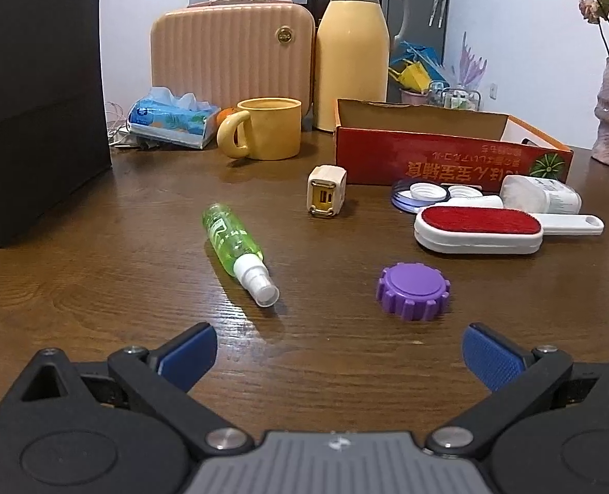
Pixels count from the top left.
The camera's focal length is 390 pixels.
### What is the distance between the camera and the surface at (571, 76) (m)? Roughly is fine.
1.06

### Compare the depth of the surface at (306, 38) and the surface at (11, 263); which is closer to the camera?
surface at (11, 263)

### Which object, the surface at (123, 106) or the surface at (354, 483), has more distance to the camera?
surface at (123, 106)

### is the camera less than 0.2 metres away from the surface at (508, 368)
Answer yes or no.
Yes

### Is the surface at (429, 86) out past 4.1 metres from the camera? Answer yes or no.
No

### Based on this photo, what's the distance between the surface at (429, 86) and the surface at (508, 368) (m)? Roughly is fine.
2.55

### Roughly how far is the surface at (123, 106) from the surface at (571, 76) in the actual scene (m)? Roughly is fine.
3.04

